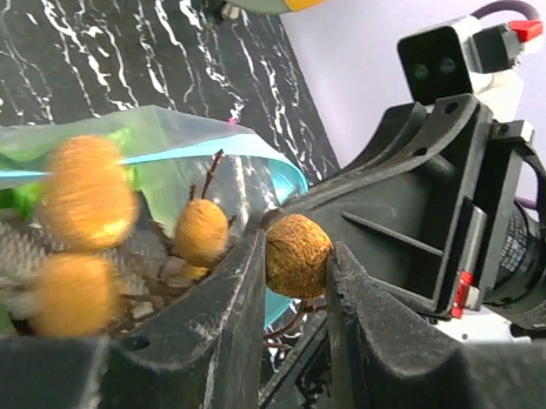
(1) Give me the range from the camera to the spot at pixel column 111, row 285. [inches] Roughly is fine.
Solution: 7in, roughly.
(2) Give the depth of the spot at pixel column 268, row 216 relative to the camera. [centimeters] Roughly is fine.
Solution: 19cm.
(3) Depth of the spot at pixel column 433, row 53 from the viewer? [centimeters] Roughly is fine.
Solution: Maybe 26cm.
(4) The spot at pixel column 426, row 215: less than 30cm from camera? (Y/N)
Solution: Y
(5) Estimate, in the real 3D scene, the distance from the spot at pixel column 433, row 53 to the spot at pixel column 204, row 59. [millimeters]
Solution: Just about 387mm.
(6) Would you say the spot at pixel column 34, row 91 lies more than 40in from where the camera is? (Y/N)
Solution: N
